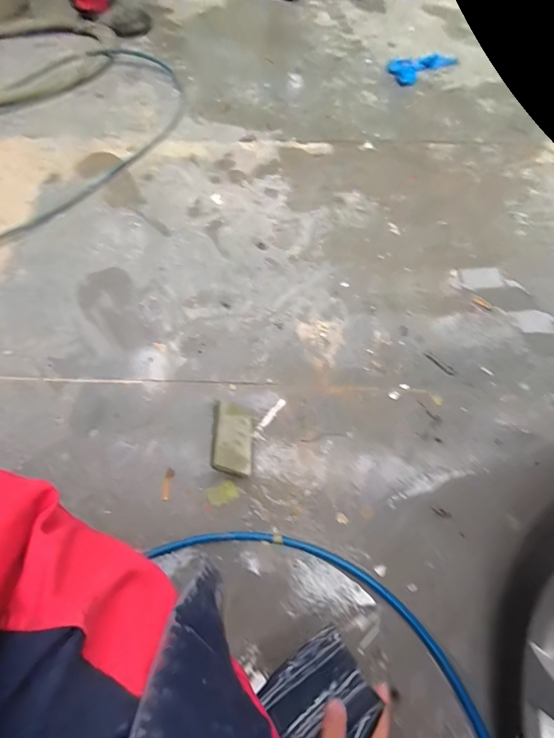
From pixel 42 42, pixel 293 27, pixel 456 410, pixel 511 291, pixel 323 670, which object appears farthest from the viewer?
pixel 293 27

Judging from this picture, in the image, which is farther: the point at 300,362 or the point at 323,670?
the point at 300,362

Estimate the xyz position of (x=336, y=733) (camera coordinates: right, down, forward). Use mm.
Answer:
(59, 358, 385)

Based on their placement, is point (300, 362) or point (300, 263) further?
point (300, 263)

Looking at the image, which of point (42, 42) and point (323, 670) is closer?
point (323, 670)

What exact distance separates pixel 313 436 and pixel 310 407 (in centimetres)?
5.8

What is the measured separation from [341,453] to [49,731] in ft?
1.922

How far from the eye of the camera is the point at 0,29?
1.518 m

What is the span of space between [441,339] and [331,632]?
578 mm

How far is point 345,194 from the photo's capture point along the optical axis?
103.7 centimetres

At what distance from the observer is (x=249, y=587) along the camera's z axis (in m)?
0.622

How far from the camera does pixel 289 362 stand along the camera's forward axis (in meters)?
0.802

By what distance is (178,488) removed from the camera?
0.688 meters

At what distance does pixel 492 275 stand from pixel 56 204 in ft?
3.632

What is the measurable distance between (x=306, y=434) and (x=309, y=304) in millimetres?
300

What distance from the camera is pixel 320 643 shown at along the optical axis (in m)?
0.450

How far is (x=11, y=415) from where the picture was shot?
2.478ft

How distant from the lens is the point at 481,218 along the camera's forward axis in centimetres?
97.3

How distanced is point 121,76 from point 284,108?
594 millimetres

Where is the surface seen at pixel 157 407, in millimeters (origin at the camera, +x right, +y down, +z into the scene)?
(-231, 74, 761)

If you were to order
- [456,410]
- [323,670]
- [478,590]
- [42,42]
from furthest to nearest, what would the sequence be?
1. [42,42]
2. [456,410]
3. [478,590]
4. [323,670]

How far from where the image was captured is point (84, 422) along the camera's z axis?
0.745 m

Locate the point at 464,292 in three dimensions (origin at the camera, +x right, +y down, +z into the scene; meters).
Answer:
(0.421, -0.173, 0.882)
